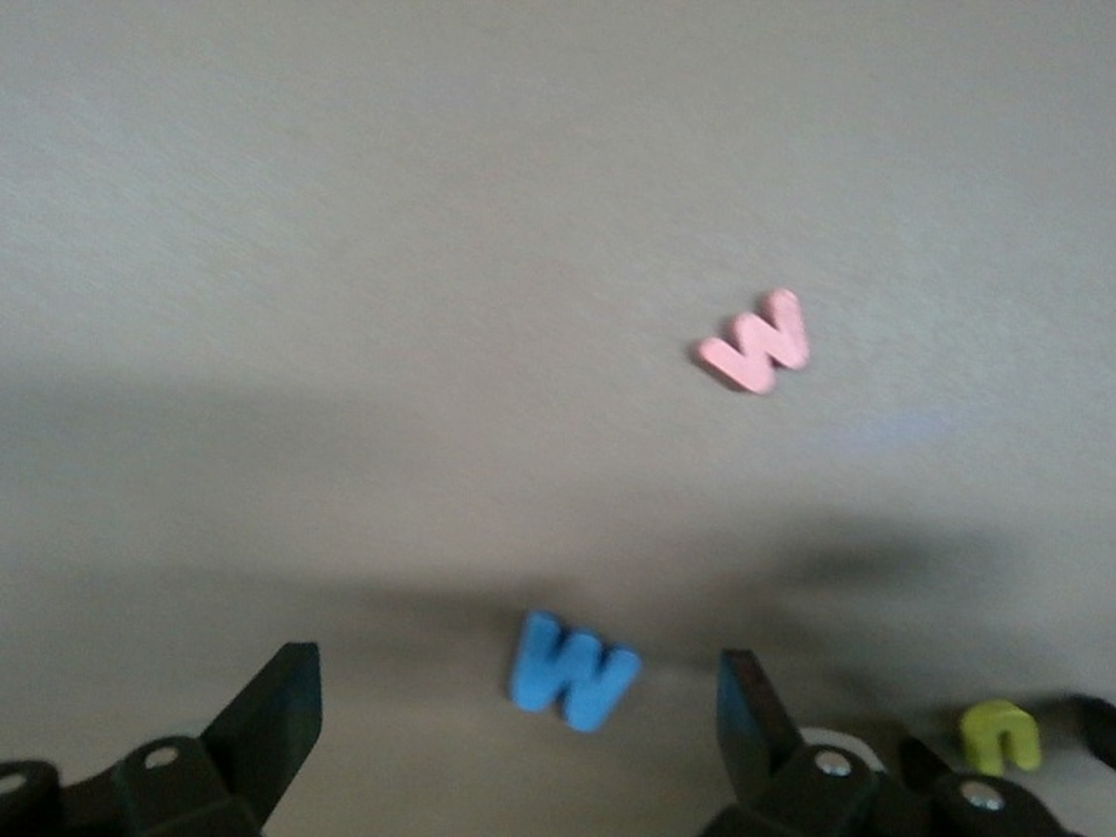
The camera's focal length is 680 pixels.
> What does the blue letter at <571, 668> measure across (centimetres)? Return JSON.
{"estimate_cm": 3.9}
> i need the depth for the blue letter at <571, 668>
Report lengths in centimetres. Return JSON.
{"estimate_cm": 22.0}
> Please report the distance between the lens and the red-pink letter at <755, 344>. Report lengths in centimetres. Return JSON.
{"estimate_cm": 21.7}
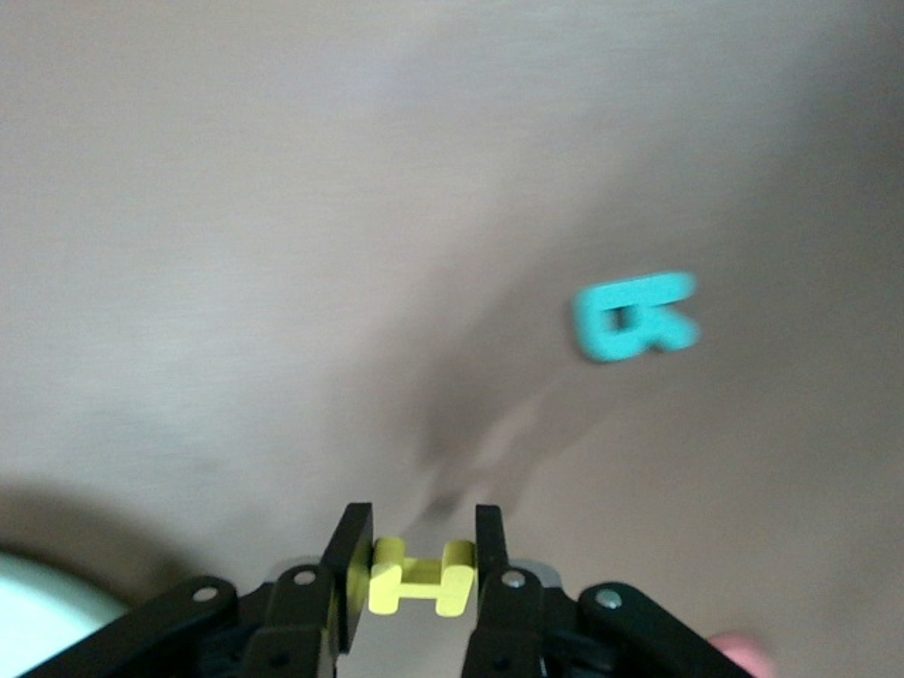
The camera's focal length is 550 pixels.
> What does the teal letter at <636, 317> measure across (centimetres)? Return JSON.
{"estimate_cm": 3.2}
> i need the depth for the teal letter at <636, 317>
Report lengths in centimetres. Return JSON.
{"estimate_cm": 17.5}
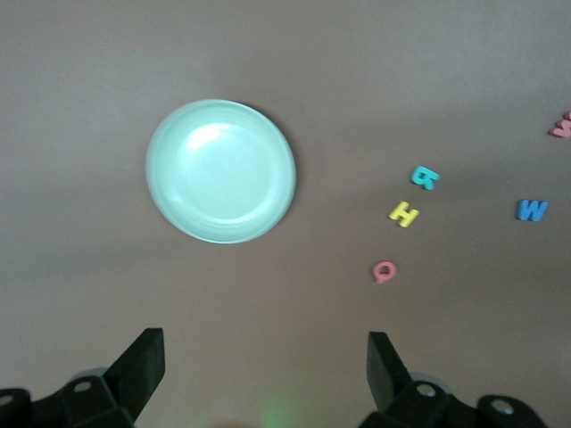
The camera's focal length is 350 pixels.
> What does the mint plate at <219, 172> measure across (centimetres)? Return JSON.
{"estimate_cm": 20.5}
> i need the depth for the mint plate at <219, 172>
Report lengths in centimetres. Return JSON.
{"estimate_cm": 49.3}
